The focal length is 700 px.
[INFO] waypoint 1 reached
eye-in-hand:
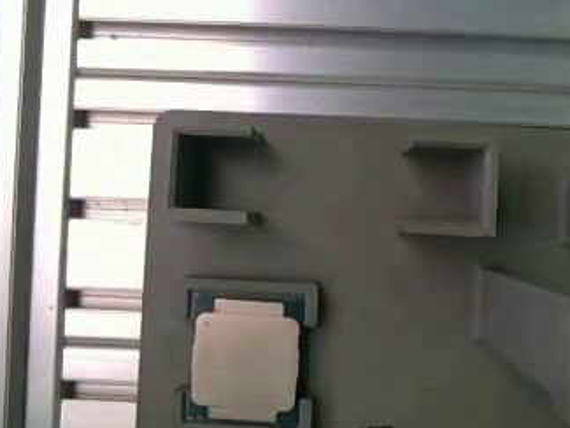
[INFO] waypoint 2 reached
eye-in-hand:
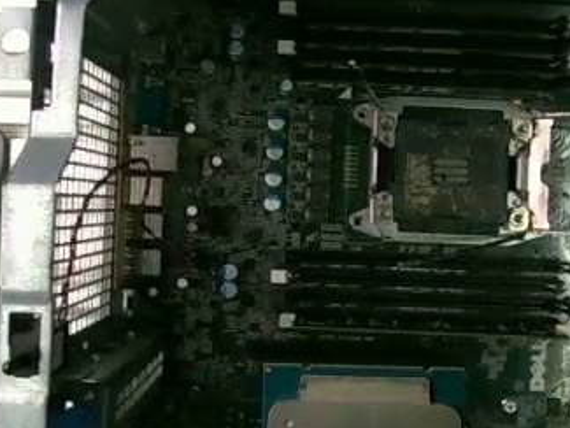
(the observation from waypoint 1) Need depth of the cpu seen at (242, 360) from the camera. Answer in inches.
Roughly 11.3 inches from the viewpoint.

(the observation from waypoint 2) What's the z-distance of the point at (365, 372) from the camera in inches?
6.4 inches.

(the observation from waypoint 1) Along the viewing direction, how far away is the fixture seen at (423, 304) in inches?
Estimated at 11.8 inches.

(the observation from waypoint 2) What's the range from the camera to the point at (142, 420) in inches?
The depth is 12.2 inches.

